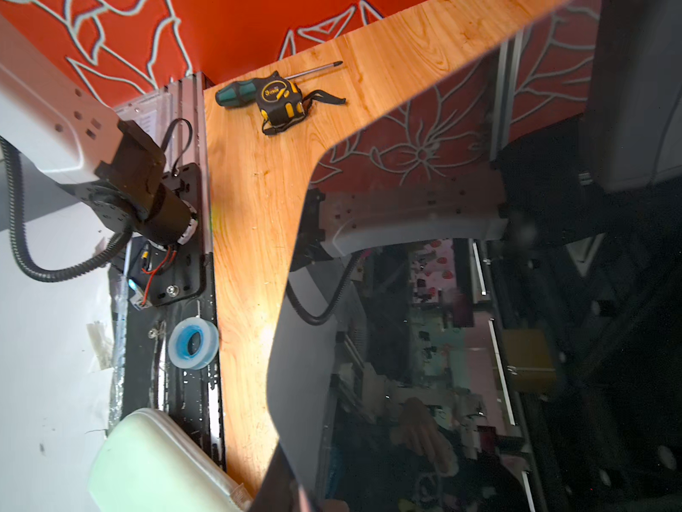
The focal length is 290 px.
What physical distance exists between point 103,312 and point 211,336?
17.1 centimetres

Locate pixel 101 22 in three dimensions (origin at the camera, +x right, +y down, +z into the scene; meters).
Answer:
(-0.376, -0.342, 0.413)

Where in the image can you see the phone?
(452, 354)

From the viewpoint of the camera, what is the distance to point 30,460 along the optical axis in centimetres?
30.1

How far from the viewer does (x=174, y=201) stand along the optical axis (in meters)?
0.34

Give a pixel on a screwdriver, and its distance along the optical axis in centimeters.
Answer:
(239, 93), 43.3 centimeters

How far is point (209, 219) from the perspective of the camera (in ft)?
1.26

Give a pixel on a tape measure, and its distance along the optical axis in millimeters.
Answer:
(279, 103), 398 millimeters

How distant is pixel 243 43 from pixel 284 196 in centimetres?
32.5

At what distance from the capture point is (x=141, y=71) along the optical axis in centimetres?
48.6

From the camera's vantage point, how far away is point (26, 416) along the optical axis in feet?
1.05

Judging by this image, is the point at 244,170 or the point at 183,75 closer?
the point at 244,170

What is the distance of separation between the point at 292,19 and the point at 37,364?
0.62 metres

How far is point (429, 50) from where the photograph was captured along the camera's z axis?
0.43 metres

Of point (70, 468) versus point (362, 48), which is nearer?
point (70, 468)

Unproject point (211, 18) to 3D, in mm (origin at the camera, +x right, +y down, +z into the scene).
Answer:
(-217, -370, 452)

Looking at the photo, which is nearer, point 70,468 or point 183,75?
point 70,468

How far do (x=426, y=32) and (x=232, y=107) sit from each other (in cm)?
32.6

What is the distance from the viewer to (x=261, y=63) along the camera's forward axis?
53.3cm

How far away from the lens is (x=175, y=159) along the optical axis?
1.407 ft
